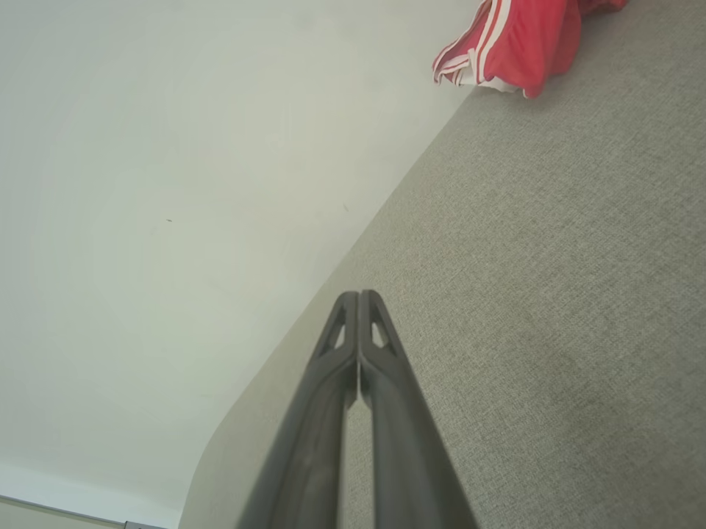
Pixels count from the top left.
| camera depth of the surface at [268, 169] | 62.4 centimeters |
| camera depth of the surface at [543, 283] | 19.6 centimeters |
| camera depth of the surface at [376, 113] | 59.4 centimeters |
